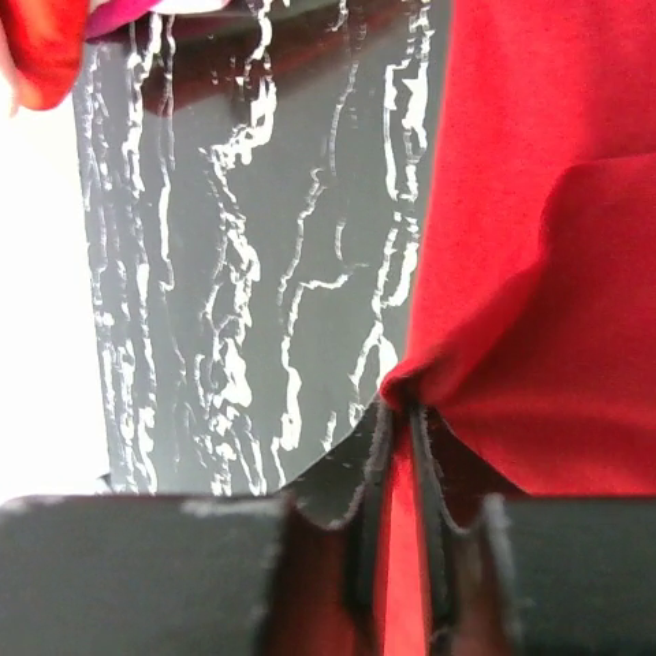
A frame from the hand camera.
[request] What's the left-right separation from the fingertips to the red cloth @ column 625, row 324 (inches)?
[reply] Right 2.2 in
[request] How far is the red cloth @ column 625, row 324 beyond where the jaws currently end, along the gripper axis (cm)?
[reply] About 0.7 cm
